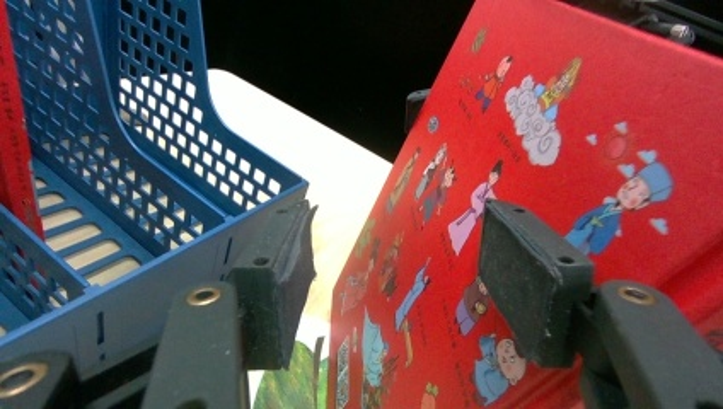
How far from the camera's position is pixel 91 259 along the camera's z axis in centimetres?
26.9

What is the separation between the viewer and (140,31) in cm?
32.7

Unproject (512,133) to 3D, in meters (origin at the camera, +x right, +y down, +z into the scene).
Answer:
(0.057, -0.026, 0.139)

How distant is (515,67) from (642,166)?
0.079 metres

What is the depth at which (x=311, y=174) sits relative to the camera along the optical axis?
48.0 cm

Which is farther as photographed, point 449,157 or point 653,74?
point 449,157

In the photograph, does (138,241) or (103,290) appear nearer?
(103,290)

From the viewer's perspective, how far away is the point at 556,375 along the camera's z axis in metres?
0.076

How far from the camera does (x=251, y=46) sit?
1.509 metres

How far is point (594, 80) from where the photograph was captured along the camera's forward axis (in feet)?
0.355

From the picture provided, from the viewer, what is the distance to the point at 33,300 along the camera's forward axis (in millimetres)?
205

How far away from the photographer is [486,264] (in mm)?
95

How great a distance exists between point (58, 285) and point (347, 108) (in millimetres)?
1310

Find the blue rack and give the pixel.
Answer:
[171, 171]

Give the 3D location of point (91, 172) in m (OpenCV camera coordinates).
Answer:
(-0.212, -0.024, 0.289)

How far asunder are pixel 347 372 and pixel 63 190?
278 mm

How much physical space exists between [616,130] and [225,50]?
68.46 inches
